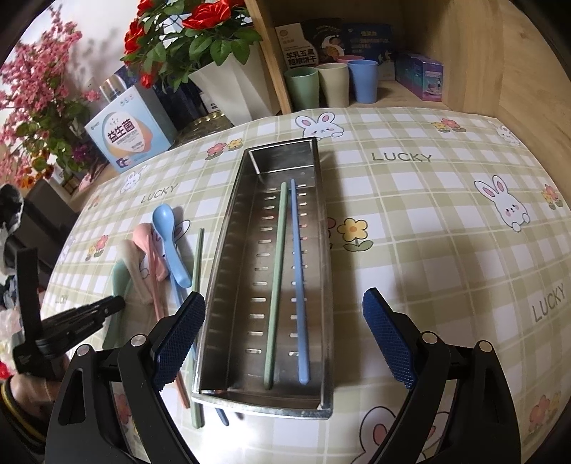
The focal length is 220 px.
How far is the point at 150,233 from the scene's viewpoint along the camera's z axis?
0.278m

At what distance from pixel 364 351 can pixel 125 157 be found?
31.13 inches

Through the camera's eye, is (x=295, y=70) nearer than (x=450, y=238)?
No

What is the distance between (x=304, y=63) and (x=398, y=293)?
0.584 metres

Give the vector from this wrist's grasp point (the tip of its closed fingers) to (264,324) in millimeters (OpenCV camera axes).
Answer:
(-15, 38, 49)

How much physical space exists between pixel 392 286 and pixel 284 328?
0.098 m

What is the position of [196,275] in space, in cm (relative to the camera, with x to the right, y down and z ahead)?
(-9.2, 4.1, 22.4)

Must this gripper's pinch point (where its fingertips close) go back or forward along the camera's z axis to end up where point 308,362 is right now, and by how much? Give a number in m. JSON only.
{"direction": "forward", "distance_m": 0.020}

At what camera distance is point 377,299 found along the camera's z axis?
9.6 cm

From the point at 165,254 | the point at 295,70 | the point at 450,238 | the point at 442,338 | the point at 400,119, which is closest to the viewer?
the point at 442,338

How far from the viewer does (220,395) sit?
0.127 meters

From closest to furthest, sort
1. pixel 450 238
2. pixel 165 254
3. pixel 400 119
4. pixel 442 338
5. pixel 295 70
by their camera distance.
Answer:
1. pixel 442 338
2. pixel 450 238
3. pixel 165 254
4. pixel 400 119
5. pixel 295 70

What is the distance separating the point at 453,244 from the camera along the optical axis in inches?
6.68

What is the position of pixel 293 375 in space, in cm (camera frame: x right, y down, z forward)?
(0.9, 10.8, 14.7)

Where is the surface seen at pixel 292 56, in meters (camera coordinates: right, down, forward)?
(0.027, -0.472, 0.436)

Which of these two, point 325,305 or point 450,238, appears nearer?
point 325,305

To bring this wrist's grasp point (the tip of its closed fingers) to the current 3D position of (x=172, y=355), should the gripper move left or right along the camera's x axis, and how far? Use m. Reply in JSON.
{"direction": "left", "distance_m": 0.045}

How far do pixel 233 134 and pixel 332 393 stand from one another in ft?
1.469

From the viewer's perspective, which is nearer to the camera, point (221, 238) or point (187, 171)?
point (221, 238)

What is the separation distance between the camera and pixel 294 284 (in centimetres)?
19.5

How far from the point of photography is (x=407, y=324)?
0.250ft

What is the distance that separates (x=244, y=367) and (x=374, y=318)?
0.399 feet

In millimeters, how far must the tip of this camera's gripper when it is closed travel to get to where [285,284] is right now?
67

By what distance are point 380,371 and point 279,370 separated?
0.260 feet

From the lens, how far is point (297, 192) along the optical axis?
261 mm

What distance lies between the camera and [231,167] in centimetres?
33.6

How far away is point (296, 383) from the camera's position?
0.143m
